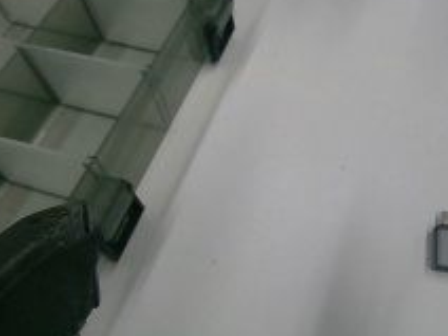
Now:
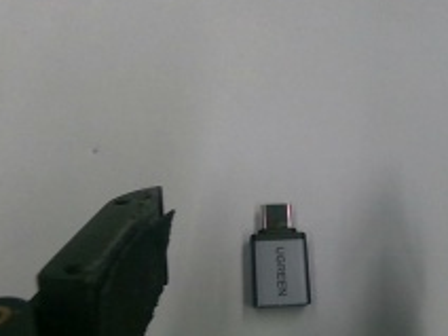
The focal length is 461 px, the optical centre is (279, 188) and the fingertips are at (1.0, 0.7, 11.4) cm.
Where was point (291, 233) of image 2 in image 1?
out of view
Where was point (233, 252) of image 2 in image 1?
[421, 236]
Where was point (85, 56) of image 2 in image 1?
[339, 114]
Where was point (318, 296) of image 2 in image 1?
out of view
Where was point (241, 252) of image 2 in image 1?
[426, 237]
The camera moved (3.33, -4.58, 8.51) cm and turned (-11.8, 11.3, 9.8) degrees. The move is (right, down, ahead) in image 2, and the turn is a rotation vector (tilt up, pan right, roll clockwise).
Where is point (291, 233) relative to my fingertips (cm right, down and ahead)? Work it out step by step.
In image 1: out of view, so can't triangulate
Depth by eye ≈ 12.0 cm
Right of the camera = (x - centre x) · depth / focal length = (291 - 279) · 12.0 / 461 = 0.3 cm
Down from the camera = (y - centre y) · depth / focal length = (233 - 188) · 12.0 / 461 = 1.2 cm
Offset = (right, down, depth) - fingertips = (0.3, 1.2, 12.0) - (1.0, 0.7, 11.4) = (-0.7, 0.5, 0.6) cm
Between the fingers? yes
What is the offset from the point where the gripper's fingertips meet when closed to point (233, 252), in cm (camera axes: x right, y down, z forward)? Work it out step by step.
In image 1: (421, 236)
Lens distortion: small
Corrected for the turn = (421, 236) rotated by (11.8, -11.3, -9.8) degrees = (324, 124)
Parallax in y = 124 - 252 = -128 px
Pixels from centre = 124 - 188 = -64 px
Depth = (focal length · move down - pixels from centre · move ahead) / parallax = (461 · (-4.58) - (-64) · 8.51) / (-128) = (-2111.38 - (-544.64)) / (-128) = -1566.74 / (-128) = 12.2 cm
Right of the camera = (x - centre x) · depth / focal length = (233 - 279) · 12.2 / 461 = -1.2 cm
Down from the camera = (y - centre y) · depth / focal length = (252 - 188) · 12.2 / 461 = 1.7 cm
Offset = (right, down, depth) - fingertips = (-1.2, 1.7, 12.2) - (1.0, 0.7, 11.4) = (-2.2, 1.0, 0.8) cm
Between the fingers? maybe
